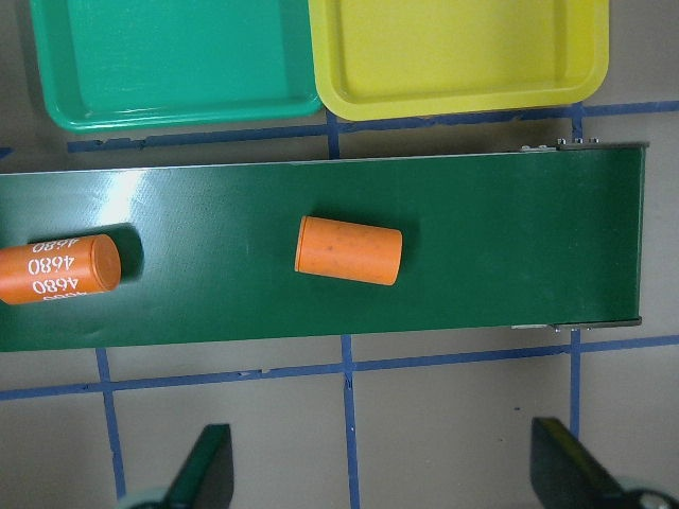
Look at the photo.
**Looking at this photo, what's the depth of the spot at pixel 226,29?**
448 millimetres

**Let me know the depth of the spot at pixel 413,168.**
408 millimetres

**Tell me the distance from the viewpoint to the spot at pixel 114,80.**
452 millimetres

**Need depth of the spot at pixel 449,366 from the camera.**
512 millimetres

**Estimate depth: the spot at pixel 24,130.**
457 millimetres

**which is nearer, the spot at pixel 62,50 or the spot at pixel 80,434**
The spot at pixel 62,50

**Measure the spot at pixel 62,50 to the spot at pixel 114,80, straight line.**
48 millimetres

